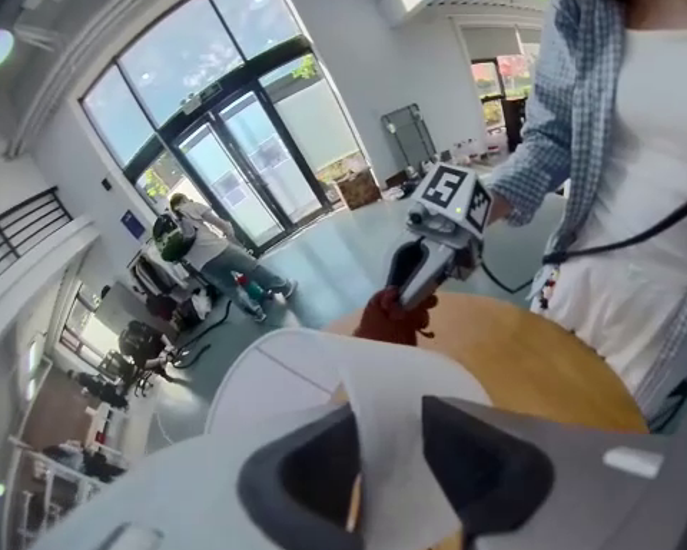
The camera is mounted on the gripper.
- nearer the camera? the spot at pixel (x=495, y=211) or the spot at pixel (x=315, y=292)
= spot at pixel (x=495, y=211)
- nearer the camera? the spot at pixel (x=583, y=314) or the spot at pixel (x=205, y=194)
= spot at pixel (x=583, y=314)
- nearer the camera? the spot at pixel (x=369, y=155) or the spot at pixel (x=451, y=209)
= spot at pixel (x=451, y=209)
